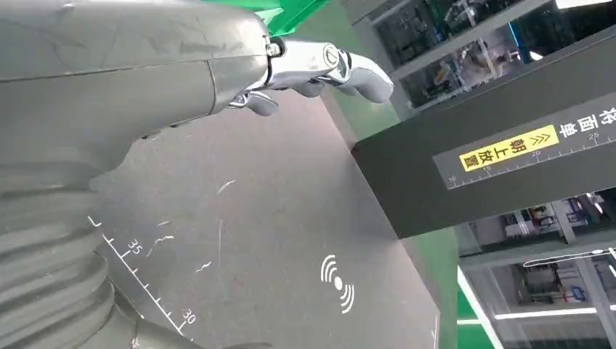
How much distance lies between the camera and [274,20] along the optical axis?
355mm
